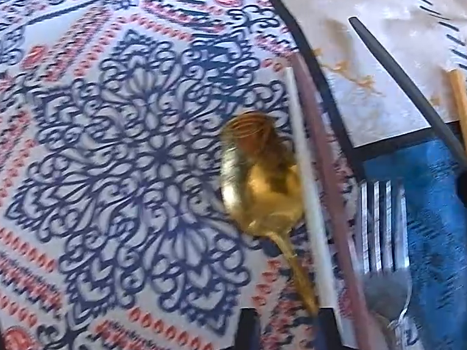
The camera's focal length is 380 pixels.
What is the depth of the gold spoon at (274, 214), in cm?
14.2
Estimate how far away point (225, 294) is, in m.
0.139
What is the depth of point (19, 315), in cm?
12.0
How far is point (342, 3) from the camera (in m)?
0.185
